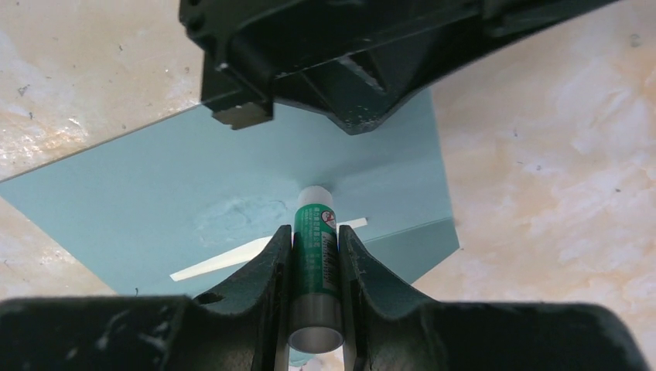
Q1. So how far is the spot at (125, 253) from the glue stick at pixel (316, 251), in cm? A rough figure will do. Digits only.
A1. 14

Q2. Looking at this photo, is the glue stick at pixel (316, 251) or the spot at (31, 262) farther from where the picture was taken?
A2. spot at (31, 262)

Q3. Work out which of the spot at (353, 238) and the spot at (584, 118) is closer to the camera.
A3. spot at (353, 238)

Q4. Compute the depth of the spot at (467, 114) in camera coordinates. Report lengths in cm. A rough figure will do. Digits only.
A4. 16

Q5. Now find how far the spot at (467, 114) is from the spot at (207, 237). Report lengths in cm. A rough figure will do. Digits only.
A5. 16

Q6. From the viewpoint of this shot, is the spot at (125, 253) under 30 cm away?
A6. Yes.

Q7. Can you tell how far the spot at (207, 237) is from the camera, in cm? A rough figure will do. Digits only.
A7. 20

